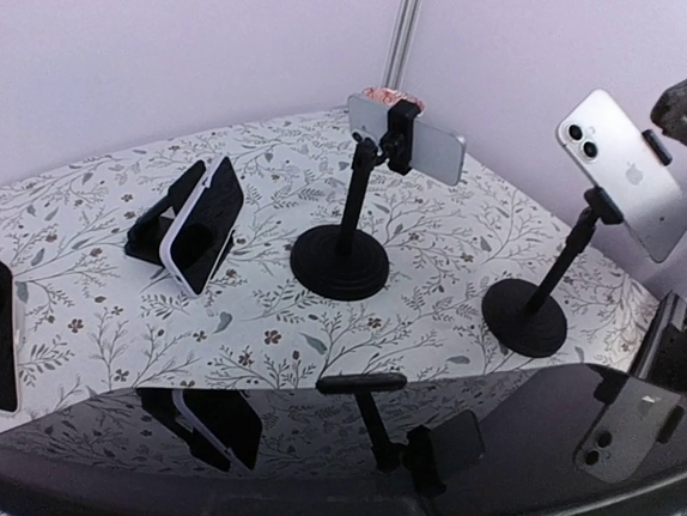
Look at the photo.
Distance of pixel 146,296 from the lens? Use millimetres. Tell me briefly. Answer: From the lens, pixel 146,296 is about 380mm away.
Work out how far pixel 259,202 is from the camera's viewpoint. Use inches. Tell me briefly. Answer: Relative to the camera, pixel 259,202 sits at a depth of 20.7in.
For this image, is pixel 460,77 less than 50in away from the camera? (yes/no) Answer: yes
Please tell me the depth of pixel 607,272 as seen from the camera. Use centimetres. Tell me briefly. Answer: In this image, the depth of pixel 607,272 is roughly 55.8cm.
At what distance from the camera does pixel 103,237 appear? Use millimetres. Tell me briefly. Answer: From where the picture was taken, pixel 103,237 is about 428mm away.
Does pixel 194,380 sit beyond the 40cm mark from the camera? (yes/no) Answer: no
